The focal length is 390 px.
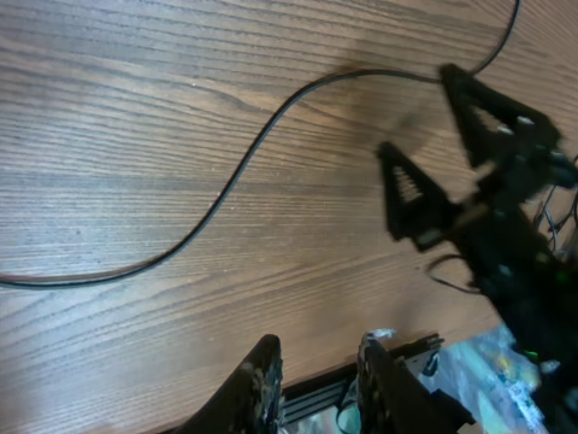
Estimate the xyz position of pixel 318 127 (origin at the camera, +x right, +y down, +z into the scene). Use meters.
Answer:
(0.026, -0.077, 0.338)

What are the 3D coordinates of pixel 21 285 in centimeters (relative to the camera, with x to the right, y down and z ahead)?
(-17.8, 4.6, 27.7)

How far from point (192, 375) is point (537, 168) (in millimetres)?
368

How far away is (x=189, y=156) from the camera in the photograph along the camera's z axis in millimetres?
292

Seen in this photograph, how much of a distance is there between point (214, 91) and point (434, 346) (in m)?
0.612

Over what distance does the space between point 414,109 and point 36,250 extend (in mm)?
342

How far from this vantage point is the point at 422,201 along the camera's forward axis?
1.075 ft

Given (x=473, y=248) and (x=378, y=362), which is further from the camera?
(x=473, y=248)

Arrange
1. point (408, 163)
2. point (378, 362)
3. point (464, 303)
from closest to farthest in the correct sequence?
point (378, 362), point (408, 163), point (464, 303)

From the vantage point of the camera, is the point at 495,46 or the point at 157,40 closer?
the point at 157,40

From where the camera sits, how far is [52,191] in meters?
0.258

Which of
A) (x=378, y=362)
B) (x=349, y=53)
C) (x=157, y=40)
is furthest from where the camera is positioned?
(x=349, y=53)

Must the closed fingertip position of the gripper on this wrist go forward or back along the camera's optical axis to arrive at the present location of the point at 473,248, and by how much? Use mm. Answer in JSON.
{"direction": "forward", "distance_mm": 169}

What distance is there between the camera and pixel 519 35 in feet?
1.366

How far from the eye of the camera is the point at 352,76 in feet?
1.081

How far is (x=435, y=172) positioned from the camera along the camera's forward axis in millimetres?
460

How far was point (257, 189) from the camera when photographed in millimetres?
338

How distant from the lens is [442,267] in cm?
59.5

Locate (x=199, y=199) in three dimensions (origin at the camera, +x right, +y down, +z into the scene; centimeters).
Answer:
(-6.9, -1.4, 31.4)

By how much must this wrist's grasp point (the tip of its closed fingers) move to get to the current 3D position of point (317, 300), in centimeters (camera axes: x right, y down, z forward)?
(2.6, 6.5, 36.7)

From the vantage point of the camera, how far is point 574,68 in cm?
51.4

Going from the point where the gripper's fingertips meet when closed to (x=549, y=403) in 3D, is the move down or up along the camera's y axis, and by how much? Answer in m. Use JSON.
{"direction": "down", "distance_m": 0.091}

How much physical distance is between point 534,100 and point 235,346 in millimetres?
493

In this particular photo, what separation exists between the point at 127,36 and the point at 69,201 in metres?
0.110

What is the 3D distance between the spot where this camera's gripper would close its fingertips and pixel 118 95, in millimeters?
219

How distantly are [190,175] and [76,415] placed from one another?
24.2cm

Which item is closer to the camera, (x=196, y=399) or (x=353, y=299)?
(x=196, y=399)
